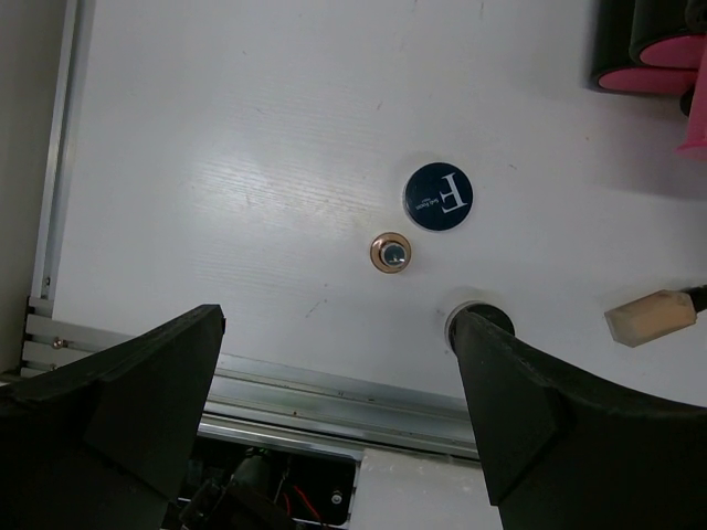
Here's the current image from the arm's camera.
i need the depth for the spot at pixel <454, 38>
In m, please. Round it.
Its depth is about 0.41 m.
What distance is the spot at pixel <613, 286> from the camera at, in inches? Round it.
Somewhere near 17 in.
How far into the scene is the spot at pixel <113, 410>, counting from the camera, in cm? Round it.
Depth: 8 cm.
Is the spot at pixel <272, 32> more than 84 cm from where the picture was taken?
No
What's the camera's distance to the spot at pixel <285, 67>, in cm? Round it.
Looks like 42 cm.
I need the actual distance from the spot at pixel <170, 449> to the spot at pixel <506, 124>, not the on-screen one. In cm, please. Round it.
Somewhere around 41 cm.
